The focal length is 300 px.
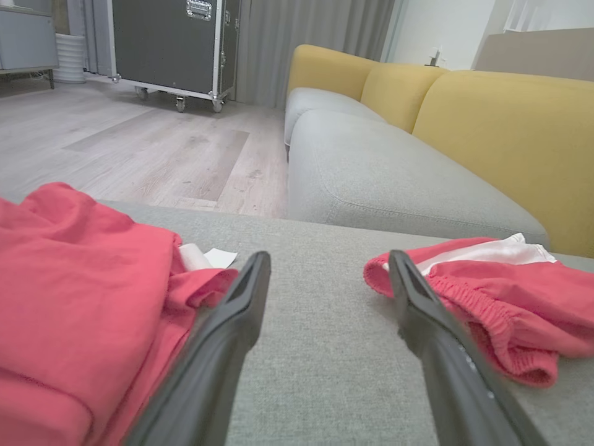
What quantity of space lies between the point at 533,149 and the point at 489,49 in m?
1.069

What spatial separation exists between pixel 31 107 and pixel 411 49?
2636mm

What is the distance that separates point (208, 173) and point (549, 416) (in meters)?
1.428

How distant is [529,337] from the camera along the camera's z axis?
177 millimetres

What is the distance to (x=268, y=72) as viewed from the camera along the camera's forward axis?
3.246 m

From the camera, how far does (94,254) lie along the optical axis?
18.5 centimetres

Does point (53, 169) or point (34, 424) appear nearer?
point (34, 424)

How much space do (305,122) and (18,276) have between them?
118.0cm

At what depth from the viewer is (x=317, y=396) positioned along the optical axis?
16.5 cm

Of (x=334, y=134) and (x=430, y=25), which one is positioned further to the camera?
(x=430, y=25)

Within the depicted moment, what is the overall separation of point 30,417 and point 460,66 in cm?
214.7

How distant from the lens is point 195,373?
2.55 inches

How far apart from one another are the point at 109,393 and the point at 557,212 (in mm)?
895

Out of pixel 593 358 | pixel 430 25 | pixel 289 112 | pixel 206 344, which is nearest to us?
pixel 206 344

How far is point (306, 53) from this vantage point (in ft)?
8.065

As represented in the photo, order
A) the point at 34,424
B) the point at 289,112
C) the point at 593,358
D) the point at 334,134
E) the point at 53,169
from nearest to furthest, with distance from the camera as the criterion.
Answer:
1. the point at 34,424
2. the point at 593,358
3. the point at 334,134
4. the point at 53,169
5. the point at 289,112

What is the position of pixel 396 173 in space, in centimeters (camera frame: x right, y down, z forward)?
(22.9, -11.3, 67.9)

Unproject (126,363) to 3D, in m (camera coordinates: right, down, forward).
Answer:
(-0.072, 0.060, 0.131)

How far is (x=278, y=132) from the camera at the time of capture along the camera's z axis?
235.6cm

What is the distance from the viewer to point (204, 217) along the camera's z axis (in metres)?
0.335

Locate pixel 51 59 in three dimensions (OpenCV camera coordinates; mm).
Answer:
(-1681, -1118, 2205)

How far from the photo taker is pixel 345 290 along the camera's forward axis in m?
0.252

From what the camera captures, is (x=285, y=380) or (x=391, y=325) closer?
(x=285, y=380)
